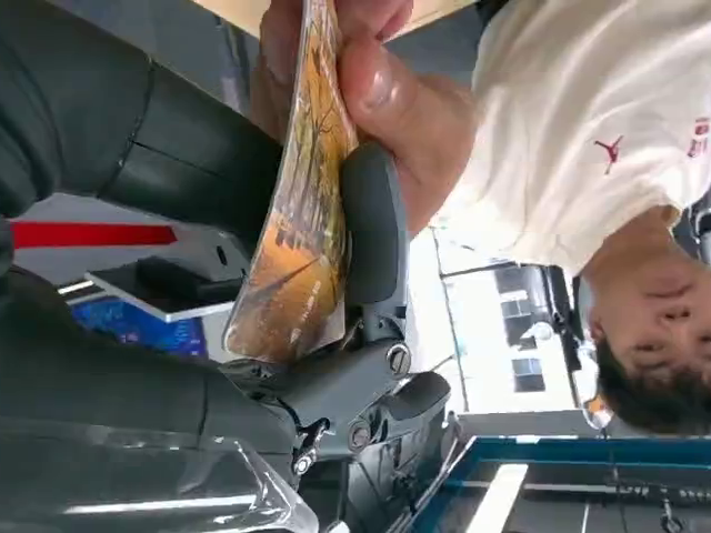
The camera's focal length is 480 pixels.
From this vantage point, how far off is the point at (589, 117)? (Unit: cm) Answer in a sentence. The camera sees the point at (589, 117) at a depth of 63.7 centimetres.
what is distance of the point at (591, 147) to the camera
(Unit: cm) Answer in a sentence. The depth of the point at (591, 147) is 65.2 centimetres.
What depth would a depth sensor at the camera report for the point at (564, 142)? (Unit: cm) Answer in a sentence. The image puts the point at (564, 142) at a depth of 64.9 centimetres.
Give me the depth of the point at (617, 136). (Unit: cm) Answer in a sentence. The point at (617, 136) has a depth from the camera of 64.5 centimetres.
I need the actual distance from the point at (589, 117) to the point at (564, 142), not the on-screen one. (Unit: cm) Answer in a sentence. distance from the point at (589, 117) to the point at (564, 142) is roughly 4.3 centimetres
